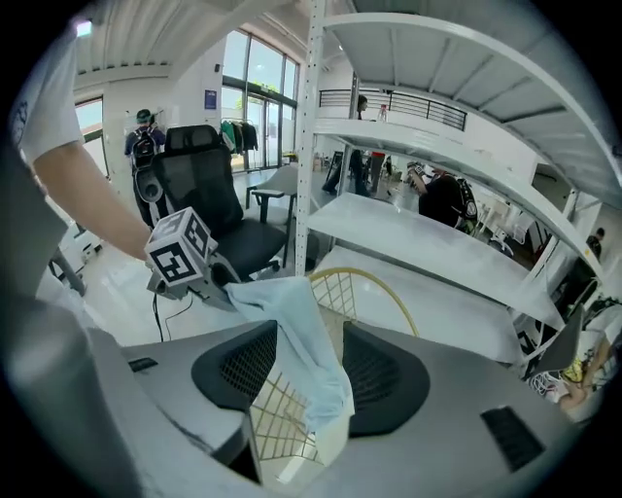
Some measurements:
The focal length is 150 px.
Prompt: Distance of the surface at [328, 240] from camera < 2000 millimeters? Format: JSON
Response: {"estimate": true}

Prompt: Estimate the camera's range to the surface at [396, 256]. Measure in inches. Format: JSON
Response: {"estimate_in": 19.9}

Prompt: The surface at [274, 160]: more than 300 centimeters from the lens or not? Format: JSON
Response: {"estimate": true}

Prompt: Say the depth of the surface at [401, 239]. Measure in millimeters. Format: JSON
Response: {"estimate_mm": 543}

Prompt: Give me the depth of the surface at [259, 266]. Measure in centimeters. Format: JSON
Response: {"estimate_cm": 78.0}

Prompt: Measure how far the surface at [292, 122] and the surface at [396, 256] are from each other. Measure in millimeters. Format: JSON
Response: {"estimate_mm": 6496}

